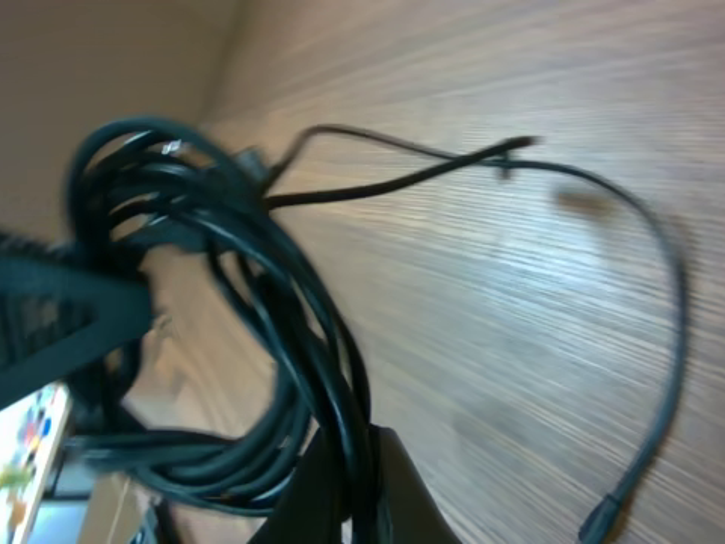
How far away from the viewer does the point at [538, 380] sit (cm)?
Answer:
23.0 cm.
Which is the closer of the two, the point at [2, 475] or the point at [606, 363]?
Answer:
The point at [606, 363].
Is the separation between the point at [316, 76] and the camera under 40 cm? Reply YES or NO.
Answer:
NO.
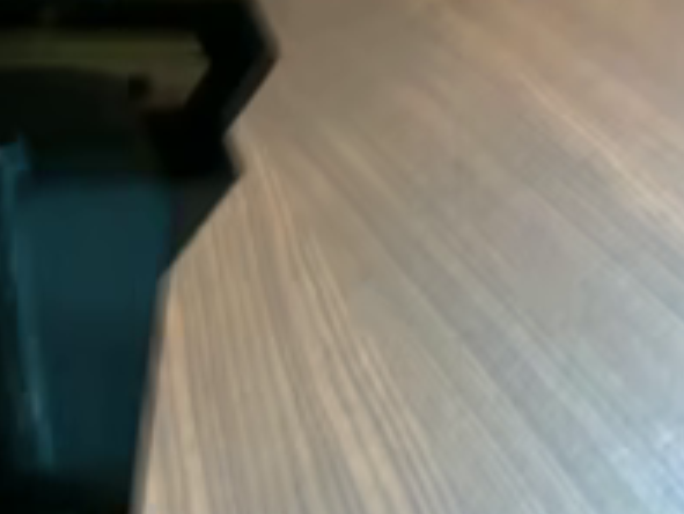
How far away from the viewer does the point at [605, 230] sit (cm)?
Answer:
47.5 cm.
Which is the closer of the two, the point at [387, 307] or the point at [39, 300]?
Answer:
The point at [39, 300].
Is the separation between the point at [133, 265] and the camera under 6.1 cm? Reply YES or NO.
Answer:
NO.
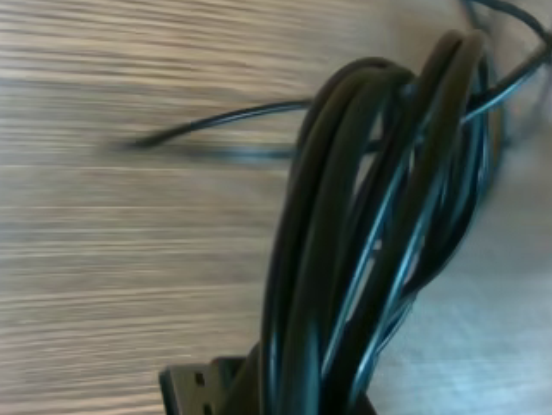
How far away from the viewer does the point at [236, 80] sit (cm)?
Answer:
21.5 cm.
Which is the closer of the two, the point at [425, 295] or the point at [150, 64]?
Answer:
The point at [150, 64].
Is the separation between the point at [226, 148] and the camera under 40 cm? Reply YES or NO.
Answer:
YES.
